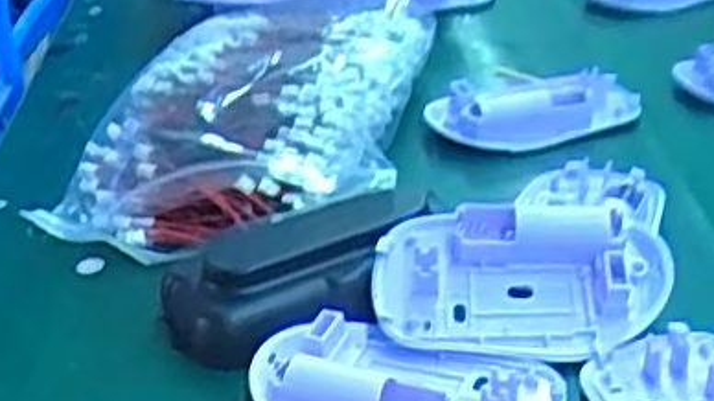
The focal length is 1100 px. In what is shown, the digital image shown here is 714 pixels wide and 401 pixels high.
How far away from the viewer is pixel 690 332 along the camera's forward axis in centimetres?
34.2

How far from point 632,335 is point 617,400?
0.027m

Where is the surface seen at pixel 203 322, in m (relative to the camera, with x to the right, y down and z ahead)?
(-0.051, 0.041, 0.368)

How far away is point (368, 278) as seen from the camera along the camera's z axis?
14.42 inches

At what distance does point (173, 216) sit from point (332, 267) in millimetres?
84

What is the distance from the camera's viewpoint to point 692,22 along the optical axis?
2.037 feet

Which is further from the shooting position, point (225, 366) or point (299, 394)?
point (225, 366)

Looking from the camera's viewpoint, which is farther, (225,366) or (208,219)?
(208,219)

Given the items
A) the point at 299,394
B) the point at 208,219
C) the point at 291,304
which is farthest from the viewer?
the point at 208,219

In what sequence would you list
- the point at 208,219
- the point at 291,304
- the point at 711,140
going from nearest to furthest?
the point at 291,304, the point at 208,219, the point at 711,140

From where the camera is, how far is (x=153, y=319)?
1.288ft

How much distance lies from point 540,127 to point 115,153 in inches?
6.90

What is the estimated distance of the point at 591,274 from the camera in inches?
14.07

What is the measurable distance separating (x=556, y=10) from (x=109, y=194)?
0.305 metres

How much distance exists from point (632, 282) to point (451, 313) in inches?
2.33

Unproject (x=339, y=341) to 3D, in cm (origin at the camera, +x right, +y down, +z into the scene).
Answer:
(-0.6, 4.6, 36.1)

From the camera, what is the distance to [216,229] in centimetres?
41.7

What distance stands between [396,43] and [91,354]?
19.6 cm

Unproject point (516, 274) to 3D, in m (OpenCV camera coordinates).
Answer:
(0.053, 0.025, 0.360)

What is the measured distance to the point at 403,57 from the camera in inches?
19.51

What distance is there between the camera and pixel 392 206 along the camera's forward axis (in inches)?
15.46

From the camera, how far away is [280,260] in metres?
0.372

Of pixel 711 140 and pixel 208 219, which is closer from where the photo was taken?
pixel 208 219
